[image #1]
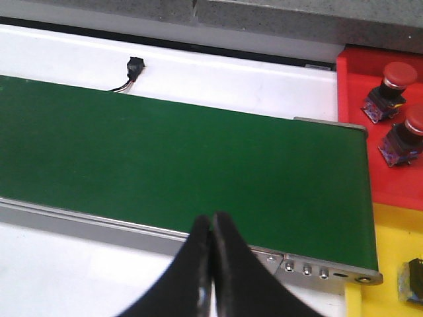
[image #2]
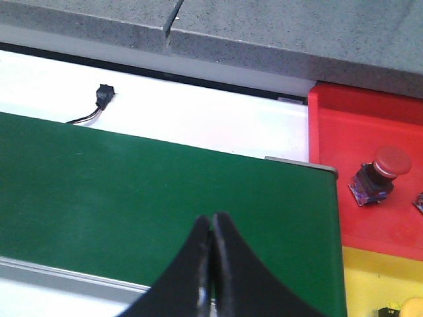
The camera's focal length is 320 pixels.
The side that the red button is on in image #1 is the right.
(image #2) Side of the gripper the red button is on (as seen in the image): right
